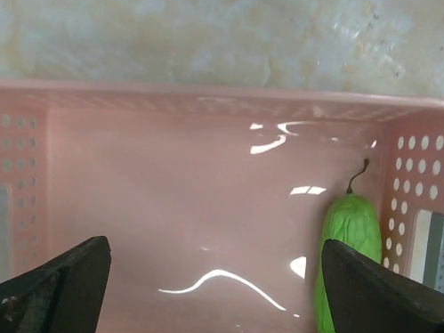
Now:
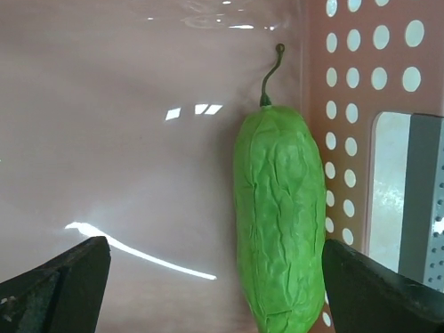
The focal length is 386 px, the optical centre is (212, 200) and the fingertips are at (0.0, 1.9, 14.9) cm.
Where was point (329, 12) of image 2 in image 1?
[399, 146]
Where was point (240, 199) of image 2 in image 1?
[322, 249]
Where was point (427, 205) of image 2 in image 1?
[435, 268]
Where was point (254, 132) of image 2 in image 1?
[338, 207]
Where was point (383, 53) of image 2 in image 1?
[422, 175]
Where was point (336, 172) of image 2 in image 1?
[392, 245]
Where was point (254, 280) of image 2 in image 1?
[322, 306]
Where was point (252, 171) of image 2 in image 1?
[332, 231]
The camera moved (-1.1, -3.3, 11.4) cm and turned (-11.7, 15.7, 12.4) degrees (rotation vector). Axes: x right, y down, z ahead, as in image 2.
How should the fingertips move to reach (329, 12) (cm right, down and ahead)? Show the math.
Same point in image 1: (399, 146)
Lens distortion: small
Without the rotation = (399, 146) rotated by (11.7, -15.7, -12.4) degrees = (265, 43)
Parallax in x = 265 − 329 = -64 px
Pixels from centre = 265 − 212 = 53 px
Depth = (focal length × move right − pixels from centre × move ahead) ÷ parallax = (386 × (-1.1) − 53 × 11.4) ÷ (-64) = (-424.6 − 604.2) ÷ (-64) = -1028.8 ÷ (-64) = 16.1 cm
Right of the camera = (x − centre x) × depth ÷ focal length = (329 − 212) × 16.1 ÷ 386 = 4.9 cm
Down from the camera = (y − centre y) × depth ÷ focal length = (12 − 200) × 16.1 ÷ 386 = -7.8 cm
From the fingertips = (right, down, depth) − fingertips = (4.9, -7.8, 16.1) − (0.0, 1.9, 14.9) = (4.9, -9.7, 1.2) cm
Would the fingertips close on that exact spot? no
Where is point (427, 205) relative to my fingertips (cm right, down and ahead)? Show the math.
Same point in image 1: (435, 268)
Lens distortion: small
Without the rotation = (435, 268) rotated by (11.7, -15.7, -12.4) degrees = (310, 152)
Parallax in x = 310 − 427 = -117 px
Pixels from centre = 310 − 212 = 98 px
Depth = (focal length × move right − pixels from centre × move ahead) ÷ parallax = (386 × (-1.1) − 98 × 11.4) ÷ (-117) = (-424.6 − 1117.2) ÷ (-117) = -1541.8 ÷ (-117) = 13.2 cm
Right of the camera = (x − centre x) × depth ÷ focal length = (427 − 212) × 13.2 ÷ 386 = 7.4 cm
Down from the camera = (y − centre y) × depth ÷ focal length = (205 − 200) × 13.2 ÷ 386 = 0.2 cm
From the fingertips = (right, down, depth) − fingertips = (7.4, 0.2, 13.2) − (0.0, 1.9, 14.9) = (7.4, -1.7, -1.7) cm
Would the fingertips close on that exact spot? no
